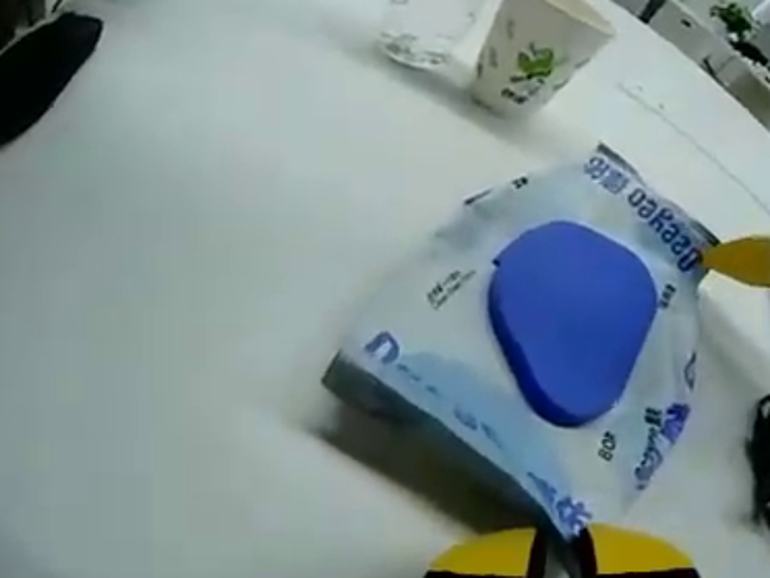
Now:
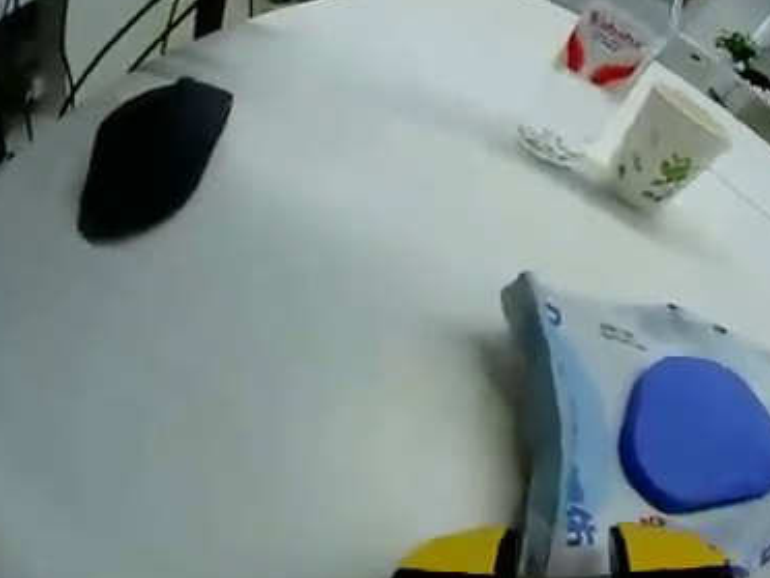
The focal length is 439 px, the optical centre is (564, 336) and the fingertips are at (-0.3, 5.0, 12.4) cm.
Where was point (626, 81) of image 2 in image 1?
out of view
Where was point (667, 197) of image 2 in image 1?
[533, 99]
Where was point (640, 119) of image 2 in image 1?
[501, 11]
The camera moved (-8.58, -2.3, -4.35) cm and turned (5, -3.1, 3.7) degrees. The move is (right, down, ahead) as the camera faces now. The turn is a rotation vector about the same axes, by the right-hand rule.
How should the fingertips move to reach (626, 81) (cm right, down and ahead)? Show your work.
Same point in image 1: out of view, so can't triangulate
Depth ~ 23.2 cm
Right of the camera ~ 3.7 cm
Down from the camera ~ -15.4 cm
Offset = (right, down, depth) - fingertips = (3.7, -15.4, 23.2) - (-0.3, 5.0, 12.4) = (4.0, -20.4, 10.8) cm
Between the fingers? no
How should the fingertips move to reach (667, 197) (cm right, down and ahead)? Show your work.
Same point in image 1: (533, 99)
Lens distortion: too large to triangulate
Depth ~ 29.2 cm
Right of the camera ~ 7.2 cm
Down from the camera ~ -9.7 cm
Offset = (right, down, depth) - fingertips = (7.2, -9.7, 29.2) - (-0.3, 5.0, 12.4) = (7.5, -14.7, 16.8) cm
Between the fingers? no
